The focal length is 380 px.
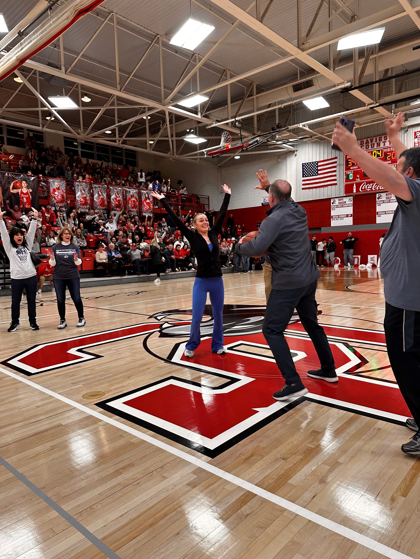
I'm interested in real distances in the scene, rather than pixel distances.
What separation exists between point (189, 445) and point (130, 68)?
16728mm

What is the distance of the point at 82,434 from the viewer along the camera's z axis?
266 centimetres

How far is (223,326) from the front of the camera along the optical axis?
248 inches

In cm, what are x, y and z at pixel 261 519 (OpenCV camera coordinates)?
(24, 112, 176)

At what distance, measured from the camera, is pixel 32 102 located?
66.7 feet

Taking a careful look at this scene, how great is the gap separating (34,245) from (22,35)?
6.33 m

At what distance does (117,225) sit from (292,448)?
53.2 feet

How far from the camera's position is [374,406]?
9.74ft

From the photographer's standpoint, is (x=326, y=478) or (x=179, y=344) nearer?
(x=326, y=478)

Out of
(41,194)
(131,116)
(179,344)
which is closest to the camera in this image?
(179,344)

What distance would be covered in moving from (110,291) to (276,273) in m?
9.73

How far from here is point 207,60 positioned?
14.9m

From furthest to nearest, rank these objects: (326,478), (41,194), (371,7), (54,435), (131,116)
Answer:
(131,116), (41,194), (371,7), (54,435), (326,478)

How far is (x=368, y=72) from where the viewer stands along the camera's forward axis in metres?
14.0

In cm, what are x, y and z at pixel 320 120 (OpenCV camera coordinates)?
(456, -656, 1552)

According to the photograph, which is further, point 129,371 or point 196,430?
point 129,371

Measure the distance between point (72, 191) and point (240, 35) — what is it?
964cm

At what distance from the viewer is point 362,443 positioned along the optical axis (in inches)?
95.1

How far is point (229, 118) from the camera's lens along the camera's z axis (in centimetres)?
1589

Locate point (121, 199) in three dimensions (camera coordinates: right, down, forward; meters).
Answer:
(-4.40, -3.97, 18.72)

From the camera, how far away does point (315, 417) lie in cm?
282

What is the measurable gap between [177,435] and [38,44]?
8129mm

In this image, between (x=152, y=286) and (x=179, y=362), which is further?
(x=152, y=286)
